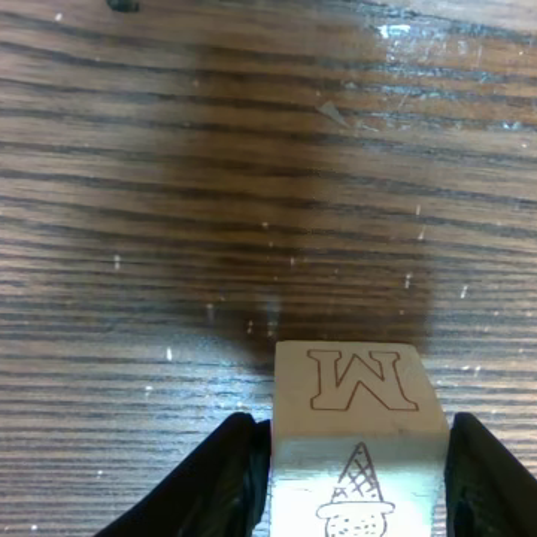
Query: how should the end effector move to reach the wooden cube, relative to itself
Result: Head 0.2 inches to the right, 0.5 inches up and 0.4 inches back.
